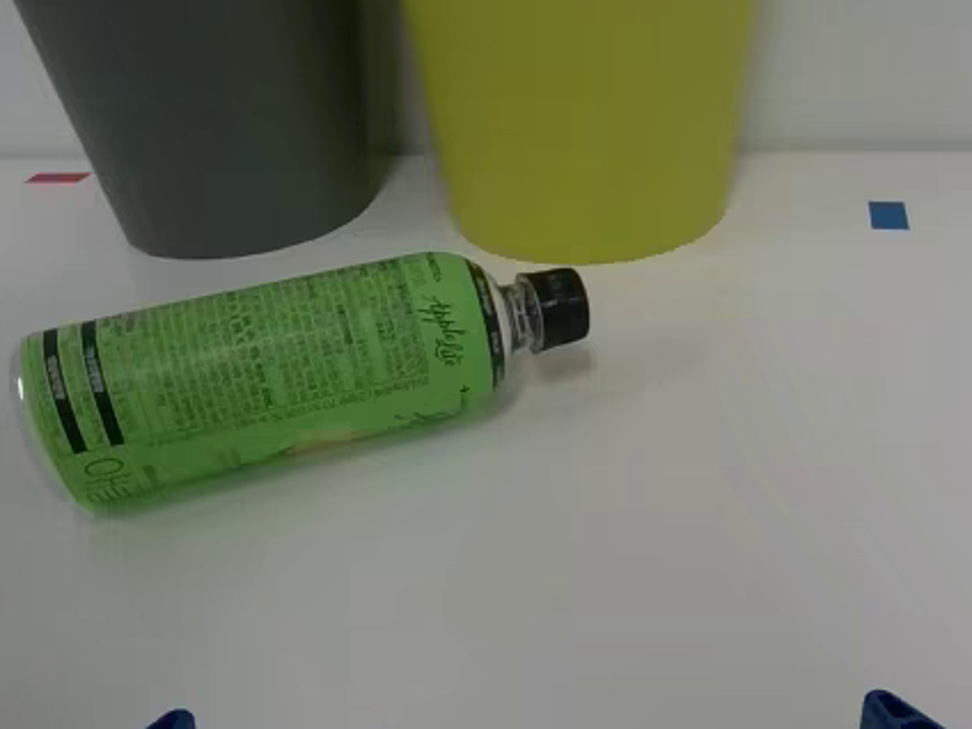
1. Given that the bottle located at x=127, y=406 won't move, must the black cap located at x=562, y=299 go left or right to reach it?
left
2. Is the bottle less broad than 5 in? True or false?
true
